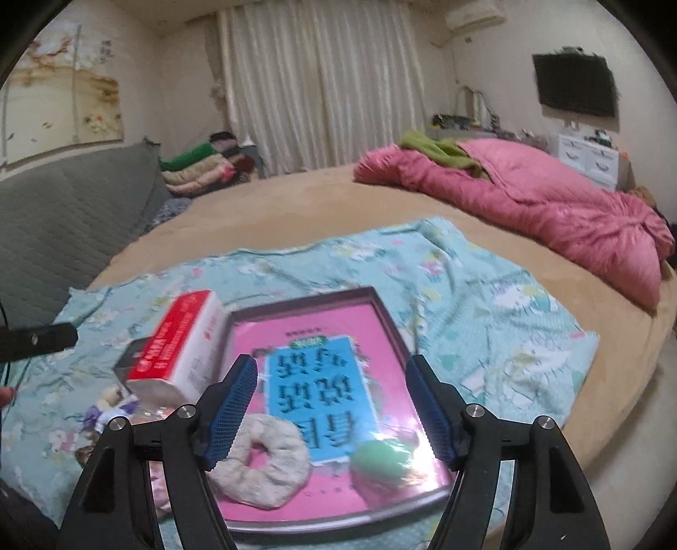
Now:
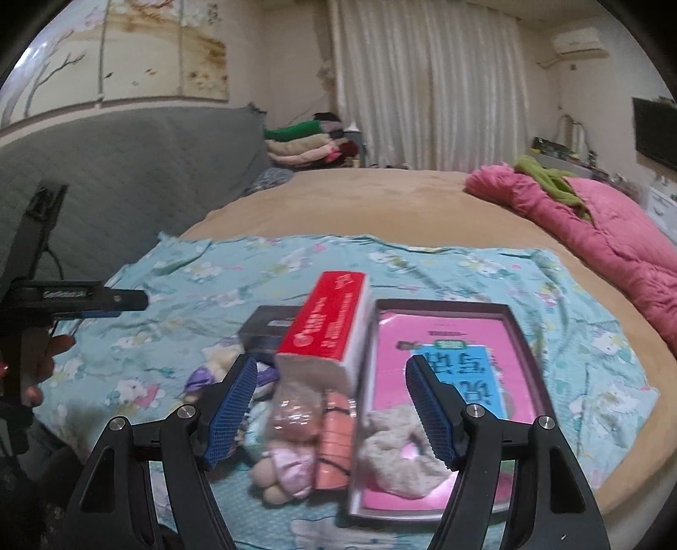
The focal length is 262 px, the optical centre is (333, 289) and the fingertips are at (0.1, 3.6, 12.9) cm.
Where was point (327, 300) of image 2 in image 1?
[171, 324]
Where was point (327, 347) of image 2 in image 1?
[161, 368]
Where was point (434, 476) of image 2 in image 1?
[281, 486]
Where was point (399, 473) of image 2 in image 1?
[243, 483]
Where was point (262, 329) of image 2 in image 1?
[129, 362]
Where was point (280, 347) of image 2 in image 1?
[130, 375]
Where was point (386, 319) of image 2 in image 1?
[241, 329]
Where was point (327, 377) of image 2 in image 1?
[168, 396]
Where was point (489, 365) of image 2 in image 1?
[352, 356]
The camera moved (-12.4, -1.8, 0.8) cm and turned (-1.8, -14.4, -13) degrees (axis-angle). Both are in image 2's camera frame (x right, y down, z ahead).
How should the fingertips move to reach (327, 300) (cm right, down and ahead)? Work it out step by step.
Match in image 1: (171, 324)
Lens distortion: too large to triangulate
Depth by eye ≈ 31.7 cm
Right of the camera = (x - centre x) × depth / focal length = (327 - 333) × 31.7 / 262 = -0.7 cm
Down from the camera = (y - centre y) × depth / focal length = (300 - 289) × 31.7 / 262 = 1.3 cm
Offset = (right, down, depth) - fingertips = (-0.7, 1.3, 31.7) - (0.1, 3.6, 12.9) = (-0.8, -2.3, 18.8) cm
Between the fingers? no
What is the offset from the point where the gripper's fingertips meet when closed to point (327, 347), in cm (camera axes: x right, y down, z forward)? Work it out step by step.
Match in image 1: (161, 368)
Lens distortion: too large to triangulate
Depth by eye ≈ 24.6 cm
Right of the camera = (x - centre x) × depth / focal length = (327 - 333) × 24.6 / 262 = -0.6 cm
Down from the camera = (y - centre y) × depth / focal length = (347 - 289) × 24.6 / 262 = 5.4 cm
Offset = (right, down, depth) - fingertips = (-0.6, 5.4, 24.6) - (0.1, 3.6, 12.9) = (-0.7, 1.8, 11.7) cm
Between the fingers? no
